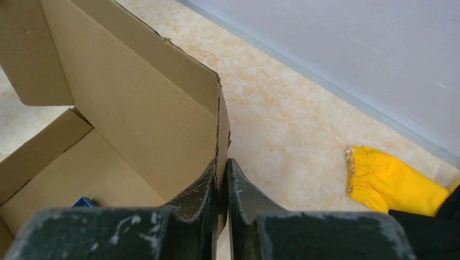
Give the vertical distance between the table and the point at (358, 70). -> approximately 3.8 cm
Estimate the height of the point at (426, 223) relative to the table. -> approximately 3.0 cm
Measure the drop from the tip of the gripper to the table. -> approximately 21.7 cm
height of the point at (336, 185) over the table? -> approximately 0.0 cm
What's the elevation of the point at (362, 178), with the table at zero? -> approximately 2.0 cm
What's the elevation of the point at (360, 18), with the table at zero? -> approximately 12.0 cm
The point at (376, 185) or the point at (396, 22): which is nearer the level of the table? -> the point at (376, 185)
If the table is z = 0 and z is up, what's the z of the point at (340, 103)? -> approximately 0.0 cm
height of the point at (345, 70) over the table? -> approximately 2.5 cm
